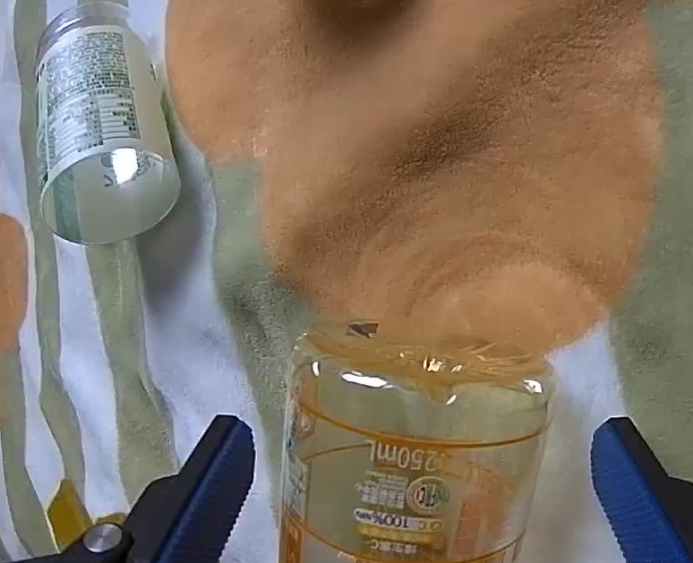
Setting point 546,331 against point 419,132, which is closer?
point 546,331

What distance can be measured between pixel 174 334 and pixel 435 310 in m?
0.13

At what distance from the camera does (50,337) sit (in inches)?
14.24

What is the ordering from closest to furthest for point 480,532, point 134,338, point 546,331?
1. point 480,532
2. point 546,331
3. point 134,338

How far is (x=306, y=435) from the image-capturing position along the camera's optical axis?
10.4 centimetres

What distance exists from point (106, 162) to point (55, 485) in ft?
1.00

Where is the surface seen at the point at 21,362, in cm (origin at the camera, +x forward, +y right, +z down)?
(41.5, -28.4, 6.8)

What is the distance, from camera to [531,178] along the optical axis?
12.5 centimetres

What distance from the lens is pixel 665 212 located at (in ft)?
0.33

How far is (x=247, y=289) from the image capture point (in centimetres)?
19.8

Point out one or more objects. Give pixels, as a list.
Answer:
- clear orange-printed cup (410, 524)
- green-labelled clear cup (101, 130)

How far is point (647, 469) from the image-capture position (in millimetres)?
83

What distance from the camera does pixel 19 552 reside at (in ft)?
1.42

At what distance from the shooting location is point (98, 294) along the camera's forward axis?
0.984 feet

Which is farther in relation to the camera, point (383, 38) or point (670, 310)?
point (383, 38)

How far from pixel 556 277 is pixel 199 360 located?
0.15 metres

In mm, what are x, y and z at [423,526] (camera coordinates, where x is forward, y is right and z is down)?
(93, 13, 45)

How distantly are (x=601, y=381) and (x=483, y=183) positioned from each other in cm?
5.7
